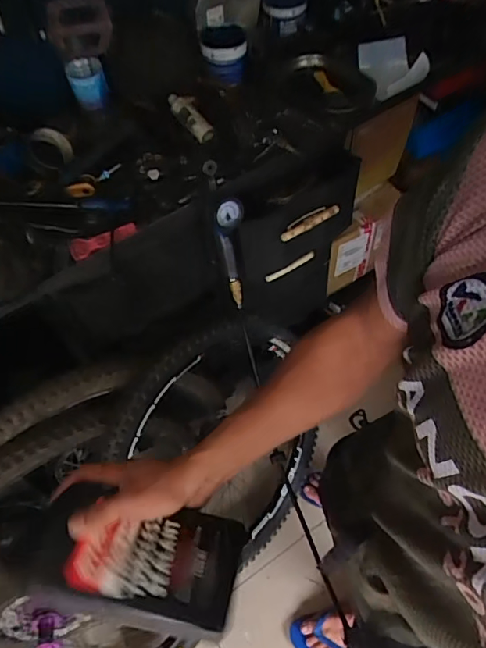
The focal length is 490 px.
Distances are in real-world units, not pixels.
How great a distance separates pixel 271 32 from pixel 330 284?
709mm

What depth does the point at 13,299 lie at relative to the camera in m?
0.805

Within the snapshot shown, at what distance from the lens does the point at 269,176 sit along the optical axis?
94.9cm

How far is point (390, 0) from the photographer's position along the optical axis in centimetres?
109.1

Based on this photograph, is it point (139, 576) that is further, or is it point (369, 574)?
point (369, 574)

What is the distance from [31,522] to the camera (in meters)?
0.836

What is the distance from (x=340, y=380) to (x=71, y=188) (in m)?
0.682

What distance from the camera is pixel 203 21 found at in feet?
3.340

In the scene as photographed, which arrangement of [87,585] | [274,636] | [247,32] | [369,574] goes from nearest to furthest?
[87,585] < [369,574] < [247,32] < [274,636]

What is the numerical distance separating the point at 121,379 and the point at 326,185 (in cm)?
56.1

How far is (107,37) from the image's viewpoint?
82.0 centimetres

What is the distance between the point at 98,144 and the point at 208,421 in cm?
67.4

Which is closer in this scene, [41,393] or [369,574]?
[369,574]

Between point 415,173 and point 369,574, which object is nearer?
point 369,574

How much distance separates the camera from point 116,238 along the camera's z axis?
87.0cm

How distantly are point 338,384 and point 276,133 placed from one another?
0.620 meters

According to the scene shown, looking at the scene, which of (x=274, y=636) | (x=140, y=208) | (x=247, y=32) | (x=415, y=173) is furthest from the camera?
(x=415, y=173)

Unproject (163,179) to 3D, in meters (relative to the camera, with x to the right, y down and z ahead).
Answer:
(-0.150, -0.273, 0.927)

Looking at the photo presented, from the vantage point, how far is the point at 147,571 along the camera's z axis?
456mm

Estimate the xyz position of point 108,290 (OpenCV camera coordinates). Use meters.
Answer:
(-0.254, -0.064, 0.923)

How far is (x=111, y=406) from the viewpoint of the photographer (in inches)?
38.62

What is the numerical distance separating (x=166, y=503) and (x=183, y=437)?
682mm

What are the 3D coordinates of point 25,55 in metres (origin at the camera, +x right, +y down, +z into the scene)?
(-0.354, -0.438, 0.798)
